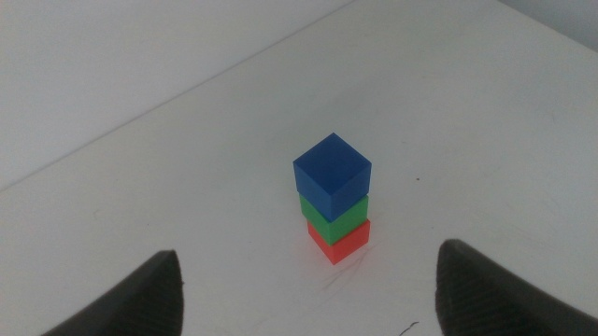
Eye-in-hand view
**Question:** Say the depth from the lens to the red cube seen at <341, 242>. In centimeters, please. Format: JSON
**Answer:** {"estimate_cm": 43.9}

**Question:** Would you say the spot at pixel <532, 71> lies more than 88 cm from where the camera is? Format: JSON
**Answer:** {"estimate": false}

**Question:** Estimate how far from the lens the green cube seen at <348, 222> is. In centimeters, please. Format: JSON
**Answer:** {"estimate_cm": 41.7}

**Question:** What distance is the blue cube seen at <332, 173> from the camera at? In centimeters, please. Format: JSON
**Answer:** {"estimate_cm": 36.7}

